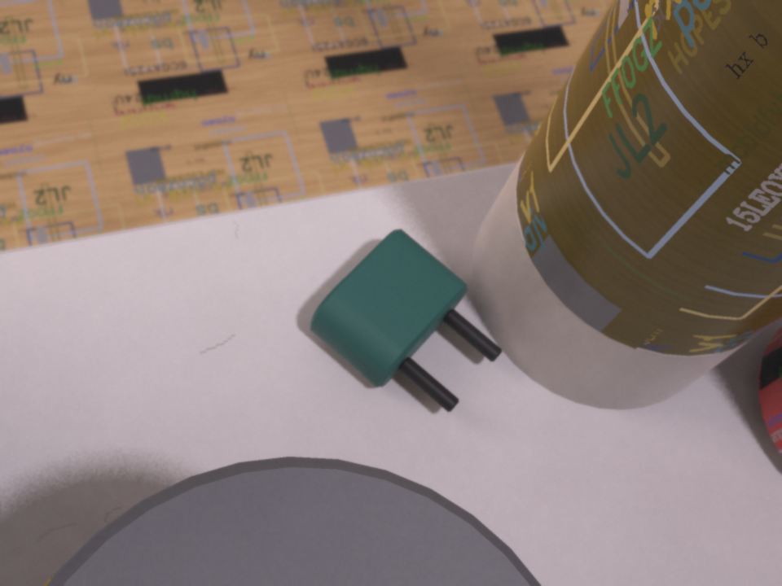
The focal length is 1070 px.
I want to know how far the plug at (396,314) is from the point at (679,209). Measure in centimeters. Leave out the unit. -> 8.5
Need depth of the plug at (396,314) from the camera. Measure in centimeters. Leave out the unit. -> 26.9
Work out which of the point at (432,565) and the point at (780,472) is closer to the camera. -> point at (432,565)
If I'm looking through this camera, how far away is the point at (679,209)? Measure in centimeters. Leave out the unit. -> 20.8
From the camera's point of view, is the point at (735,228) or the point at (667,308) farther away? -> point at (667,308)
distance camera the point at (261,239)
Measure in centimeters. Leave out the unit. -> 29.2
